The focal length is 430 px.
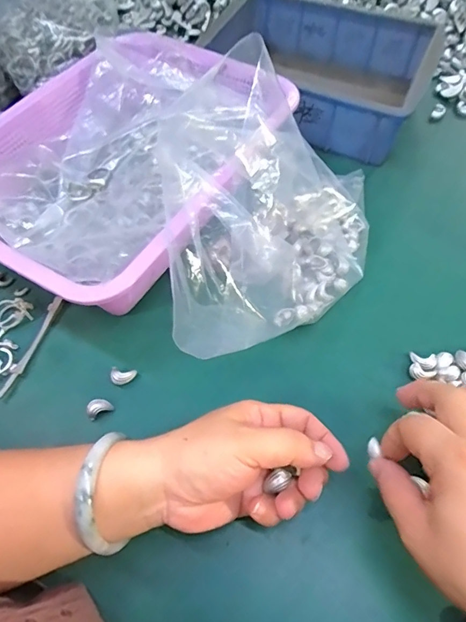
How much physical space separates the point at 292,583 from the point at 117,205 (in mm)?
328

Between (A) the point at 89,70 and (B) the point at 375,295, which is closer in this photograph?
(B) the point at 375,295

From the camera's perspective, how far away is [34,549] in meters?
0.25

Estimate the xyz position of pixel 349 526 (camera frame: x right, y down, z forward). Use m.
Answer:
(0.078, 0.145, 0.289)

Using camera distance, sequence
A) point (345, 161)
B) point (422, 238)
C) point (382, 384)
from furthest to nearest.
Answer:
1. point (345, 161)
2. point (422, 238)
3. point (382, 384)

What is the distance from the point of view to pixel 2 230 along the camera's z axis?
0.36 metres

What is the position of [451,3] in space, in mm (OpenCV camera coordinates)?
(278, -391, 547)

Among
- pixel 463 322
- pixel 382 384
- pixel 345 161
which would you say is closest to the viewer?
pixel 382 384

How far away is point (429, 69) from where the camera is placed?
437 millimetres

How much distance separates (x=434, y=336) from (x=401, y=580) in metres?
0.19

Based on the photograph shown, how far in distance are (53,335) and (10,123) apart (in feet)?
0.67

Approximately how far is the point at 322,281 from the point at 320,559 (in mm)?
215

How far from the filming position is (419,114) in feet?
1.65

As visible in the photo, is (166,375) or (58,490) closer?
(58,490)

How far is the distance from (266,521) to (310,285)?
19.9 cm

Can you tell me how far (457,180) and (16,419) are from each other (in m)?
0.49

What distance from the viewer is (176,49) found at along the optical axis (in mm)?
468

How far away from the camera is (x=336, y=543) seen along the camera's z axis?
0.29m

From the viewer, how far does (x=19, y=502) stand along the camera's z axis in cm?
24.4

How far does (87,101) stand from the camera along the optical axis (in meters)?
0.43

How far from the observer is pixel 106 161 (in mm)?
419

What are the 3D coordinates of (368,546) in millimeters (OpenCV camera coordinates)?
(89, 155, 282)

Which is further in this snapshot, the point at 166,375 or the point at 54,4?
the point at 54,4
